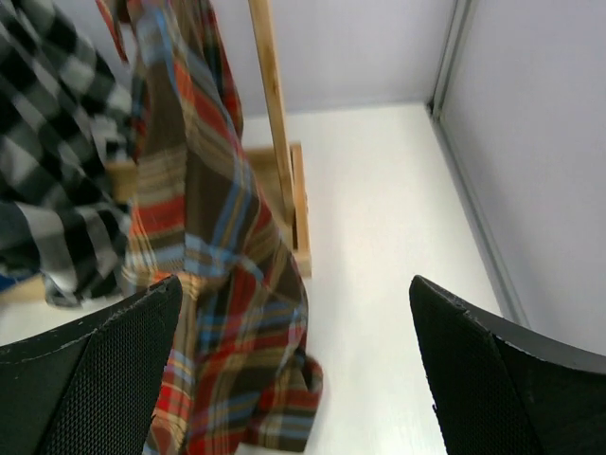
Operator: Which one is closer up, the surface at (436,99) or the surface at (150,170)?
Robot: That's the surface at (150,170).
Operator: Kindly provide the distance between the surface at (512,232) and the surface at (534,440).
Robot: The distance is about 551 millimetres.
Operator: Give the depth of the surface at (184,147) relative to the camera.
Robot: Maybe 195 millimetres.
